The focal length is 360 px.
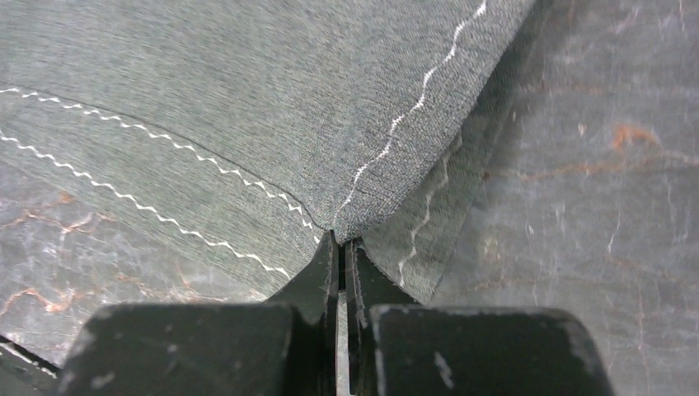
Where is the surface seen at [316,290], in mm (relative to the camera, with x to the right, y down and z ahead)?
(-7, 22, 86)

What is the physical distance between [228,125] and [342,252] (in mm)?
146

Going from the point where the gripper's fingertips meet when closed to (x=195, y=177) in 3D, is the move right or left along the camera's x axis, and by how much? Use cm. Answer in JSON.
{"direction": "left", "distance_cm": 10.1}

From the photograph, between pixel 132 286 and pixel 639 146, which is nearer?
pixel 639 146

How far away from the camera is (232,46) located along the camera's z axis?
224mm

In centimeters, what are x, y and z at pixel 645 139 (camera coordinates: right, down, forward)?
(14.7, -3.0, 17.4)

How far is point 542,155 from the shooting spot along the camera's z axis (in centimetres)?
18.7

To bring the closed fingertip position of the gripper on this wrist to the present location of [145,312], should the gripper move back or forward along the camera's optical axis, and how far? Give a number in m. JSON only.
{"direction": "back", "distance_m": 0.115}

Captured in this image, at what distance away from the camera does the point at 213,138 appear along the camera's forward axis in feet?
0.76

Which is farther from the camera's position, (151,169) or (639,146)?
(151,169)

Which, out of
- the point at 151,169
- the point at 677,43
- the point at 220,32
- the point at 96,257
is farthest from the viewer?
the point at 96,257

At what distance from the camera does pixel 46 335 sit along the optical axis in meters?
0.29

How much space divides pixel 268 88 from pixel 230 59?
3.4cm

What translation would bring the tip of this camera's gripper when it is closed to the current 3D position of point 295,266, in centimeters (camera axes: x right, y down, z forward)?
(-3.1, 2.5, 7.4)

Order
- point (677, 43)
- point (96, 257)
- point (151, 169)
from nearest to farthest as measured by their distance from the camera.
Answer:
point (677, 43) < point (151, 169) < point (96, 257)

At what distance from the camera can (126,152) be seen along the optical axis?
0.26 metres

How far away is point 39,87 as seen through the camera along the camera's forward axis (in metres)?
0.28

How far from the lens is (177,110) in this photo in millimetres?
240

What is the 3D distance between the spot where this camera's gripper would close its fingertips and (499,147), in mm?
105

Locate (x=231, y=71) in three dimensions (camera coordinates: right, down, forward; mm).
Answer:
(-74, -81, 225)

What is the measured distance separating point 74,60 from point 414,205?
28.0cm

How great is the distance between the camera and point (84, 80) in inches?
10.57

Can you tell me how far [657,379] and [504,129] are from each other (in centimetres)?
14.3

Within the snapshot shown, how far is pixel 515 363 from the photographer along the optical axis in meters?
0.03

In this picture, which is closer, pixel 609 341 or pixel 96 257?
pixel 609 341

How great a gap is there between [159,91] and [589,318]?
0.29m

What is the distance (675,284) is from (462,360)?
0.672 feet
